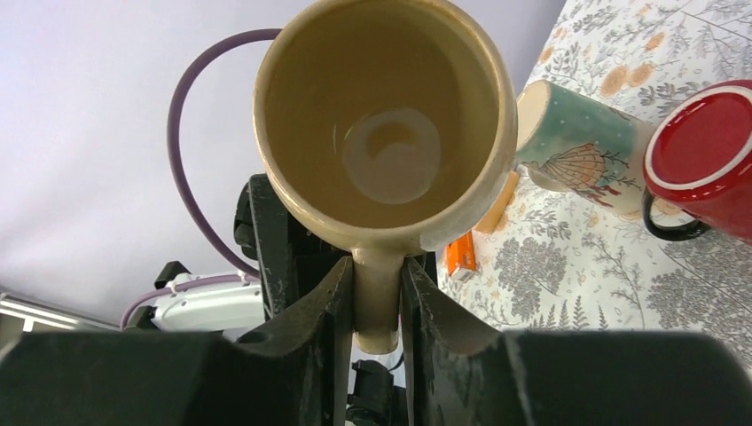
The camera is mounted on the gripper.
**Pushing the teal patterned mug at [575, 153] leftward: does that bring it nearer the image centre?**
Yes

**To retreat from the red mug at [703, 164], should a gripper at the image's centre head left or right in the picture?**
Left

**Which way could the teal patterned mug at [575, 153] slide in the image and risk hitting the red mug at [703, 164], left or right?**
Right

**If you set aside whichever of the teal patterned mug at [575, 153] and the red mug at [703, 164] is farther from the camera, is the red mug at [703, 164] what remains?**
Yes

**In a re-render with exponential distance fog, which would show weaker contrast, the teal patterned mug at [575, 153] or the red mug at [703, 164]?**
The teal patterned mug

